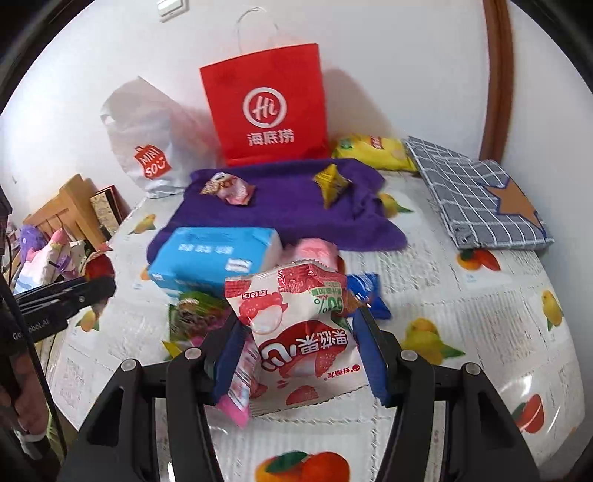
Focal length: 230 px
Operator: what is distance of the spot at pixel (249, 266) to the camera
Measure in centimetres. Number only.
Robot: 22.5
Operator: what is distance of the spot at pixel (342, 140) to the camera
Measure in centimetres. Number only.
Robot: 45.3
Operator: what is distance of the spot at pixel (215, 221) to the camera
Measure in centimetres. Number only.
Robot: 37.3
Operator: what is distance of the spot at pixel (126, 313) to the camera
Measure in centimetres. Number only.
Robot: 26.4
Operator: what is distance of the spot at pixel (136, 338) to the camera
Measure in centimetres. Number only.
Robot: 23.2
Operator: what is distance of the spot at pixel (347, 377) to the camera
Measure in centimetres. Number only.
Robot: 9.8
